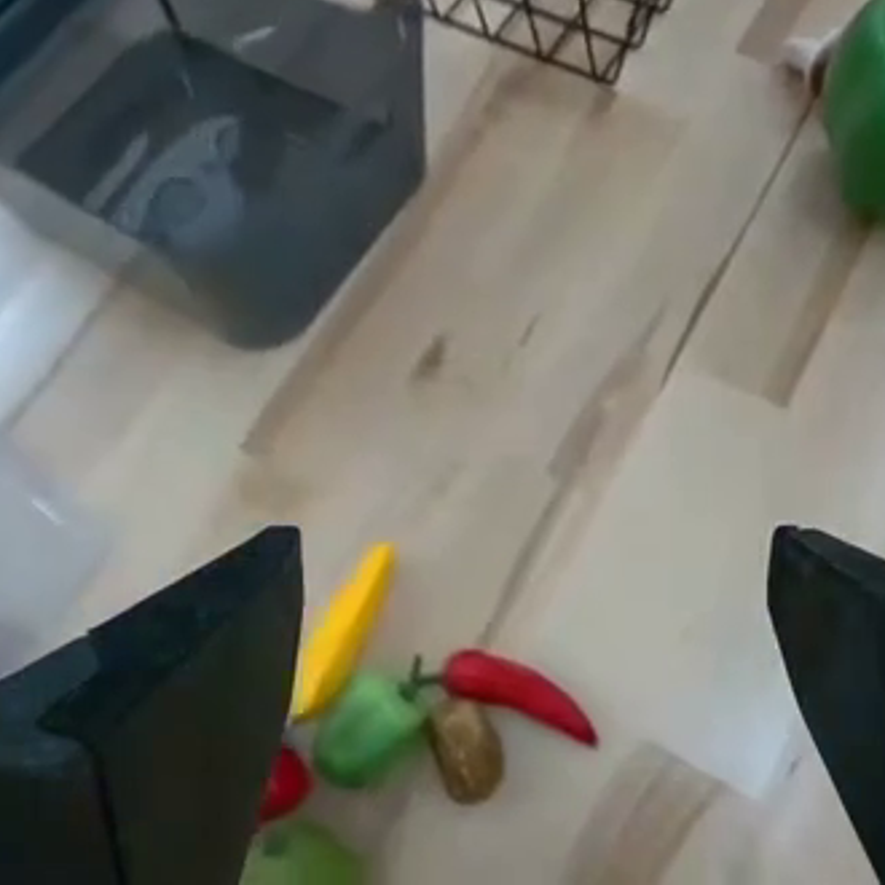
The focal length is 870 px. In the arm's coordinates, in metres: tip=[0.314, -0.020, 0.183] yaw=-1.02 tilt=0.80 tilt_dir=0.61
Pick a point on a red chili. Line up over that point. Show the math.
Red chili: at (486, 679)
Spot straight below the gripper: (532, 725)
Error right in the image ≈ -0.015 m
Error up in the image ≈ 0.013 m
Image right, in the arm's axes = (cos(yaw), sin(yaw)) = (cos(-1.02), sin(-1.02)) = (0.523, -0.852)
Image up, in the arm's axes = (-sin(yaw), cos(yaw)) = (0.852, 0.523)
Move = error right × image right + error up × image up = -0.015 × (0.523, -0.852) + 0.013 × (0.852, 0.523) = (0.003, 0.020) m
Target = tip + move = (0.314, -0.020) + (0.003, 0.020) = (0.317, 0.000) m
Distance to move = √(0.003² + 0.020²) = 0.02022 m
Lined up to begin with (within 0.02 m)? 0.02022 ≥ 0.02, so no
